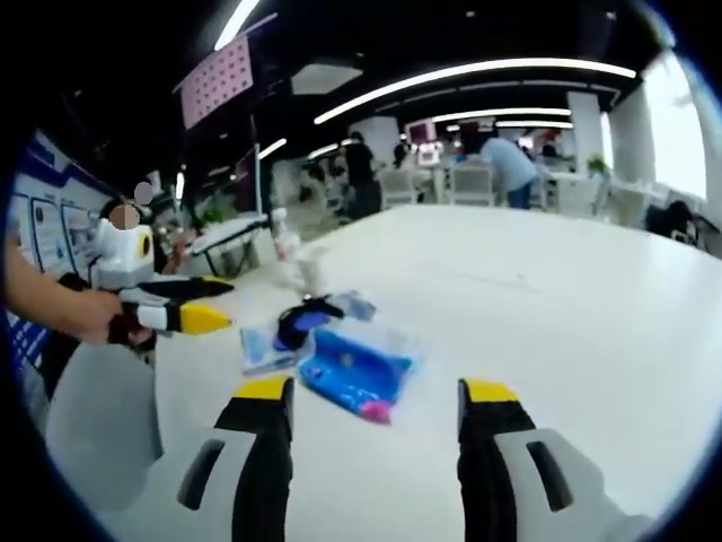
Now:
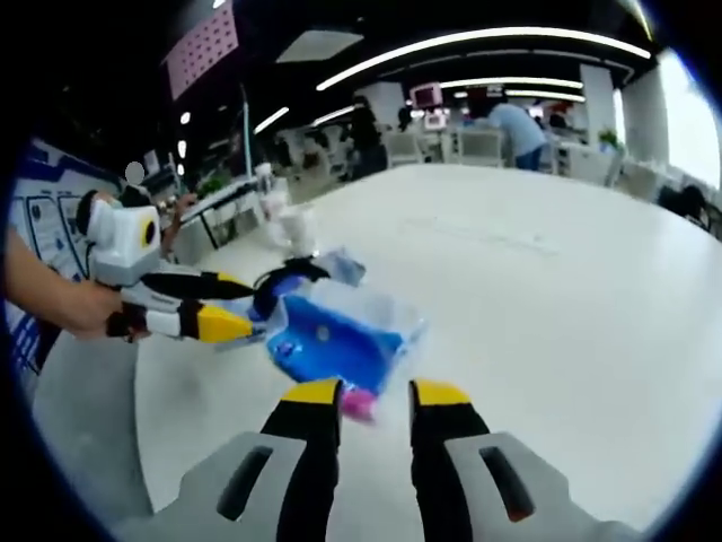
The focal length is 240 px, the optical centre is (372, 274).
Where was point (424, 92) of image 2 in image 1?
[418, 128]
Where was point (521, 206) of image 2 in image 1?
[509, 247]
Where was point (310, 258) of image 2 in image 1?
[326, 297]
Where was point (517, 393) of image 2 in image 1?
hidden
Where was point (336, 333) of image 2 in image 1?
[357, 359]
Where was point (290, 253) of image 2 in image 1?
[305, 292]
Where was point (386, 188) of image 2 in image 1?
[385, 230]
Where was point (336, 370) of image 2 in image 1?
[362, 389]
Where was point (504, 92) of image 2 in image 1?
[495, 124]
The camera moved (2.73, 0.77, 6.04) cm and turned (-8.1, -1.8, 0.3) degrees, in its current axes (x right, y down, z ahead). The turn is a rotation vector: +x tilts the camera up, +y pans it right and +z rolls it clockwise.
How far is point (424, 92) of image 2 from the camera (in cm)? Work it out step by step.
Same point in image 1: (418, 128)
Lens distortion: too large to triangulate
Estimated depth ≈ 261.7 cm
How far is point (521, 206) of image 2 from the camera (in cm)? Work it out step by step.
Same point in image 1: (509, 247)
Lens distortion: too large to triangulate
Estimated depth ≈ 42.4 cm
